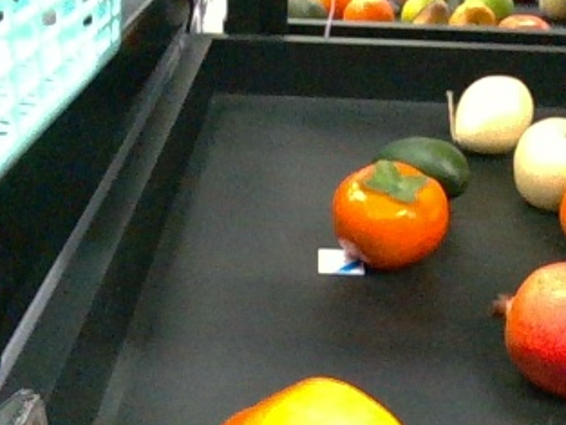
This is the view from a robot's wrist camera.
Input: Give me the depth of pixel <537, 302>. Give it in centimeters.
Output: 42 centimetres.
Input: Tell me which of pixel <20, 398> and pixel <393, 283> is more distant from the lens.
Output: Pixel <393, 283>.
Input: The spot at <391, 210> is how far from pixel <474, 283> in centimeters?
Output: 9 centimetres.
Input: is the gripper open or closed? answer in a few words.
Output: can't tell from this view
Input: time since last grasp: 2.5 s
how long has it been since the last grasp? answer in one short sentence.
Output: it has been 2.5 s since the last grasp.
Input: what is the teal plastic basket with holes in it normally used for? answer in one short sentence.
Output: it's normally used for holding and carrying things.
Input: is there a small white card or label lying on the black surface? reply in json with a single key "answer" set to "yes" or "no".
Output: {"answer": "yes"}
Input: how far apart pixel <416, 216> and pixel <226, 286>
Give it in centimeters.
Output: 15 centimetres.
